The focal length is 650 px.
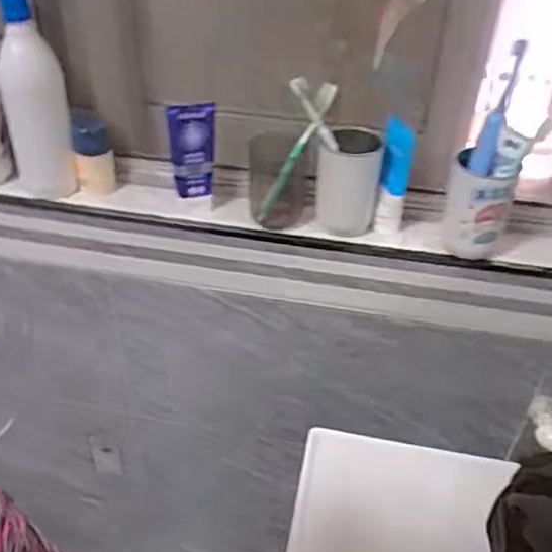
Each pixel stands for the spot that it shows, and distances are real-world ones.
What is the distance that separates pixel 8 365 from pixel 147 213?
444 millimetres

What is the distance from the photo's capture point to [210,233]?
0.89 metres

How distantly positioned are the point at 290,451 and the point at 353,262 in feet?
1.37

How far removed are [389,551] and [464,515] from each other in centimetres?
9.2

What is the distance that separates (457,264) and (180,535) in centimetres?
85.1

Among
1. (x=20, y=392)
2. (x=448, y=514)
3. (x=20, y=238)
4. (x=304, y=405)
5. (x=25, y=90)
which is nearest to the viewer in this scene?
(x=448, y=514)

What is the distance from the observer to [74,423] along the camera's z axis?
3.938ft

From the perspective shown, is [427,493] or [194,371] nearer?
[427,493]

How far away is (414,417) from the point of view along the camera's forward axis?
3.268 ft

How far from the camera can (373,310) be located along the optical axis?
91.1cm

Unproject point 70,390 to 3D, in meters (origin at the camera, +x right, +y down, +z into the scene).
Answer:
(-0.364, 0.203, 1.148)

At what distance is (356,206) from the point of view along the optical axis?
3.180ft

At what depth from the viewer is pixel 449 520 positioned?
70.4cm

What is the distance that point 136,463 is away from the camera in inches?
48.55

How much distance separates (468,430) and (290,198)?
0.44 meters

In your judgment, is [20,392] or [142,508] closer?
[20,392]

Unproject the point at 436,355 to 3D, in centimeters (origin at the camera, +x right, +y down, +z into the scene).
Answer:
(22.8, 11.3, 92.4)

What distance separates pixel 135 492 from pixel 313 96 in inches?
33.88

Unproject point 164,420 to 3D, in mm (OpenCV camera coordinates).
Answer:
(-197, 254, 1143)

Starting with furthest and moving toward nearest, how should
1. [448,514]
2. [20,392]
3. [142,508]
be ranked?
[142,508] → [20,392] → [448,514]

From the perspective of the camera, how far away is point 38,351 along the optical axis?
1098mm

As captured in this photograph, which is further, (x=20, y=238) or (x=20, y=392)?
(x=20, y=392)

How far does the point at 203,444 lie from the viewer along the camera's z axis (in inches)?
45.62
